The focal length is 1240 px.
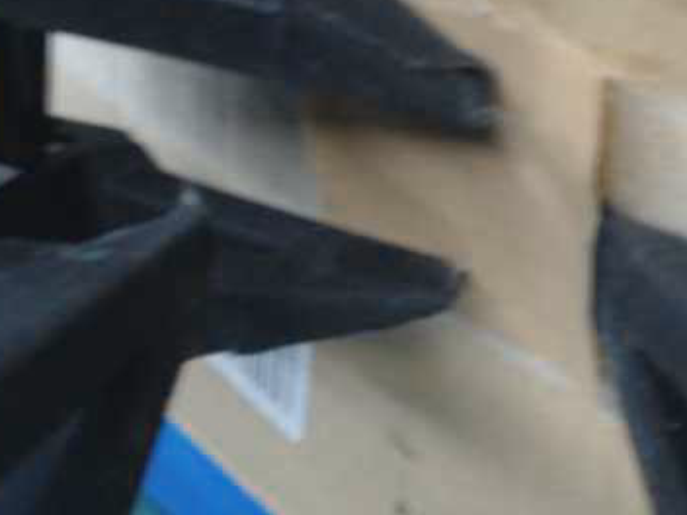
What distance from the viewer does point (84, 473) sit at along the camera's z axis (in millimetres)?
122

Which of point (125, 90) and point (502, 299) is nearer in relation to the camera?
point (502, 299)

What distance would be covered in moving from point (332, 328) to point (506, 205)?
30 mm

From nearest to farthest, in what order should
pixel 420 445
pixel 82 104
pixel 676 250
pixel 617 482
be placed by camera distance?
pixel 676 250
pixel 617 482
pixel 420 445
pixel 82 104

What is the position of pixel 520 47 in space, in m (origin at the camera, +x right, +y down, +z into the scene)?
(0.022, -0.026, 0.154)

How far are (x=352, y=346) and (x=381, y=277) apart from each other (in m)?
0.04

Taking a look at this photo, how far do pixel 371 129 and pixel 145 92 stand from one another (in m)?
0.06

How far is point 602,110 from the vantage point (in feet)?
0.49

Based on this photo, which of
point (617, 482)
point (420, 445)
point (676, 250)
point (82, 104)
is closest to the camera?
point (676, 250)

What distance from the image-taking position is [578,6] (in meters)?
0.14

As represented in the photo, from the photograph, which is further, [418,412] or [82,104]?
[82,104]

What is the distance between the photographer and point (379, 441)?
0.21 m

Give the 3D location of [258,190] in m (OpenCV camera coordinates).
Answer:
(-0.014, -0.011, 0.210)

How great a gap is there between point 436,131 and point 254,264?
0.102 ft

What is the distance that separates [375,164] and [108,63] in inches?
2.82

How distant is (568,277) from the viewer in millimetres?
162

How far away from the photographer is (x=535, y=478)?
0.19 m

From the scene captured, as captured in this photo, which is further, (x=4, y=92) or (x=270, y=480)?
(x=270, y=480)

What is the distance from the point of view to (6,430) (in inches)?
3.54

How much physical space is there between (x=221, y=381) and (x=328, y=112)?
3.18 inches

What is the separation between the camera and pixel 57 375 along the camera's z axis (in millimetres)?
99

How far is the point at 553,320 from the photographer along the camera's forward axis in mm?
168

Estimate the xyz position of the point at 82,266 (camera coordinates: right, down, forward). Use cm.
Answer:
(-2.4, 0.1, 11.8)
